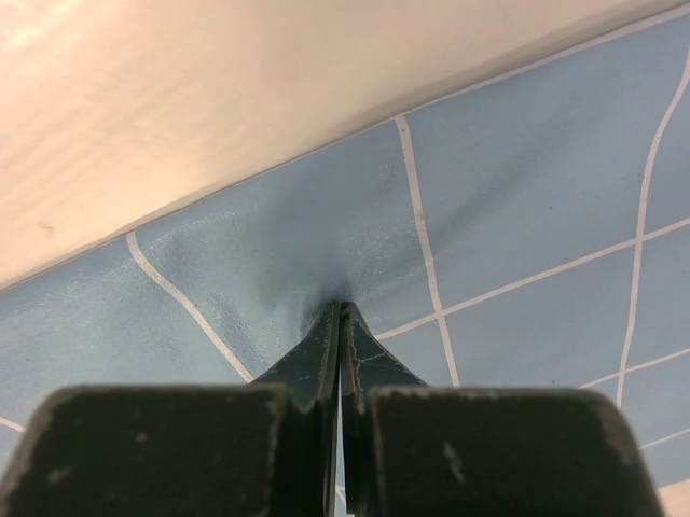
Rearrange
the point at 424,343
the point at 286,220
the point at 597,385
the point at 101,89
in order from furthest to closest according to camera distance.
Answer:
the point at 597,385 > the point at 424,343 > the point at 286,220 > the point at 101,89

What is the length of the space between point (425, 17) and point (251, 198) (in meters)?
0.066

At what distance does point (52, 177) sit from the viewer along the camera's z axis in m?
0.108

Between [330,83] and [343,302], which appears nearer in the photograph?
[330,83]

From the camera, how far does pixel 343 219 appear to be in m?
0.129

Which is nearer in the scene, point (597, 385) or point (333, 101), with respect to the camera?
point (333, 101)

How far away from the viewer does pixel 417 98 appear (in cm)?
11.5

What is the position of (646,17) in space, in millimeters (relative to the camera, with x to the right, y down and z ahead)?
(81, -65, 113)

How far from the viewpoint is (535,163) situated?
13.0 cm

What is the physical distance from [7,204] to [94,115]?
3.5 centimetres

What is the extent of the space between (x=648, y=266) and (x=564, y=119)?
0.267 feet

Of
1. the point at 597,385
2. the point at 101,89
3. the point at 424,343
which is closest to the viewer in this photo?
the point at 101,89

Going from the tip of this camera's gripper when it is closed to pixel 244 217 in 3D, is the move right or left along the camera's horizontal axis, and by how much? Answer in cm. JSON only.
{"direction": "left", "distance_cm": 2.8}

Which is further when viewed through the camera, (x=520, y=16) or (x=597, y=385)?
(x=597, y=385)

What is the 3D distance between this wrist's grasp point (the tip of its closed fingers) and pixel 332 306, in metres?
0.013

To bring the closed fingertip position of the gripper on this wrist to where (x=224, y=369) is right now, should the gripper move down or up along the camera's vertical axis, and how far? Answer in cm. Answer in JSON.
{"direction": "down", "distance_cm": 2.3}

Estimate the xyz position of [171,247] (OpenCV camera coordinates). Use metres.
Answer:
(-0.051, -0.004, 0.124)

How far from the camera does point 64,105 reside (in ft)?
0.327

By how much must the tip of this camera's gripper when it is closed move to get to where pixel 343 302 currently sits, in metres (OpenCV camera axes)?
(0.001, -0.002, -0.006)

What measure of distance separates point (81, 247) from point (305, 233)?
0.064 meters

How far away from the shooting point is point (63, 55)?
0.094 meters

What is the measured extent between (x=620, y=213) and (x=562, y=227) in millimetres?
22

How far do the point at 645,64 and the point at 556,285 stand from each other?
79 millimetres

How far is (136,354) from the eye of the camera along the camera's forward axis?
14.2 cm

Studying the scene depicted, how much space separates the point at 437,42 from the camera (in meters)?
0.108

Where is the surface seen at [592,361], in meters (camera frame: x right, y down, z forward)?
(0.114, 0.047, 0.192)

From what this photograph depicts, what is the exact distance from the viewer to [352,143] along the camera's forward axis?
4.62 inches
